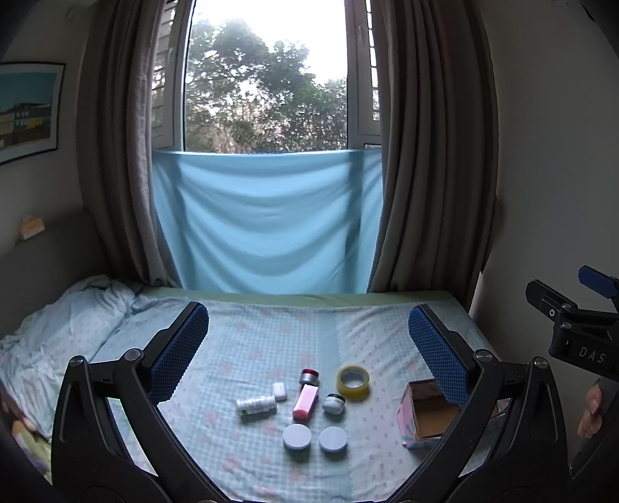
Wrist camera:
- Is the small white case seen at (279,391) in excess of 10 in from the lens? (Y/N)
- Y
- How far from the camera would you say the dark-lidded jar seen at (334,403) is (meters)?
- 0.512 m
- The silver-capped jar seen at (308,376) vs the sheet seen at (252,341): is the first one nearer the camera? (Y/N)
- Y
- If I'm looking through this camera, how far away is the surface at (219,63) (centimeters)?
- 93.4 cm
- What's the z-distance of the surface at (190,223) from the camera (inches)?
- 46.0 in
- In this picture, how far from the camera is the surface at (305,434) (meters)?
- 0.423 m
